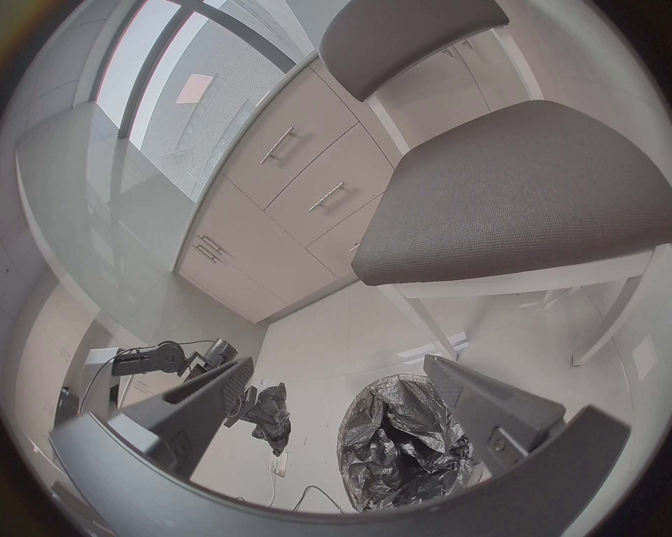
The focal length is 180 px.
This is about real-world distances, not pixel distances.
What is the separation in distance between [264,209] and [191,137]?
2.917ft

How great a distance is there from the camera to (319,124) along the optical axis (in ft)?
1.415

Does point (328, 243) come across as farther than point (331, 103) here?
Yes

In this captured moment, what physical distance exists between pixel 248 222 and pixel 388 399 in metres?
0.724

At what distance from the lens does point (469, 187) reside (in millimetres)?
140

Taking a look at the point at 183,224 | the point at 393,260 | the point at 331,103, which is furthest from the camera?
the point at 183,224

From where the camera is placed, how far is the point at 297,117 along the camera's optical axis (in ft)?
1.371

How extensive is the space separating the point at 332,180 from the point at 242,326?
1.101 m

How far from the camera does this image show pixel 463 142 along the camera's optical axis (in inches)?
8.01

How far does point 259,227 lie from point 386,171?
513 millimetres

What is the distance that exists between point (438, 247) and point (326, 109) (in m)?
0.512

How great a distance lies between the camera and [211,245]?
76.1 cm

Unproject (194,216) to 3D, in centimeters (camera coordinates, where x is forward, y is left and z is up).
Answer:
(65.2, 61.5, 23.3)

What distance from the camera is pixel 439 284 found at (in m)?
0.178

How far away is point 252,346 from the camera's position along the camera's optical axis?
3.720 ft

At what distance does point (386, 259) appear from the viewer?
174 millimetres

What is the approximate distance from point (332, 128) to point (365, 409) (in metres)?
0.683

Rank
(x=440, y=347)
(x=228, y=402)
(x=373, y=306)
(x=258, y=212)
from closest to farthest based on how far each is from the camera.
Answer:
(x=228, y=402), (x=440, y=347), (x=258, y=212), (x=373, y=306)

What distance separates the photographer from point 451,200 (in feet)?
0.489

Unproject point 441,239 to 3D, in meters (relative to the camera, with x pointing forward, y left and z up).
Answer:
(0.133, -0.086, 0.024)

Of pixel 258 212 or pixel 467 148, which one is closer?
pixel 467 148

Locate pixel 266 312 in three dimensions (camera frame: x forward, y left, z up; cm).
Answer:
(110.9, 44.1, -27.7)

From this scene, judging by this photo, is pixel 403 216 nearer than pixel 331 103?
Yes
